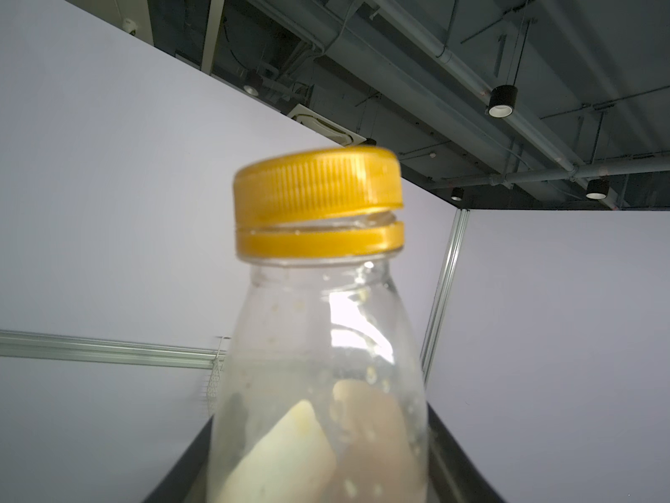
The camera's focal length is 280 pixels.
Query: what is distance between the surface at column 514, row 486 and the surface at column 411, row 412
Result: 93.7 centimetres
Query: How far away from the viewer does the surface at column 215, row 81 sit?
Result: 58.7 centimetres
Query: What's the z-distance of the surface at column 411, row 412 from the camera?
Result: 7.1 centimetres
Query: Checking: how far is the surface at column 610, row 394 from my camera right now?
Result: 62.6 centimetres
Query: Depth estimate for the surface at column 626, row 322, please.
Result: 62.9 centimetres
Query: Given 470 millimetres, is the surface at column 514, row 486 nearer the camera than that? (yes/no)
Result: No
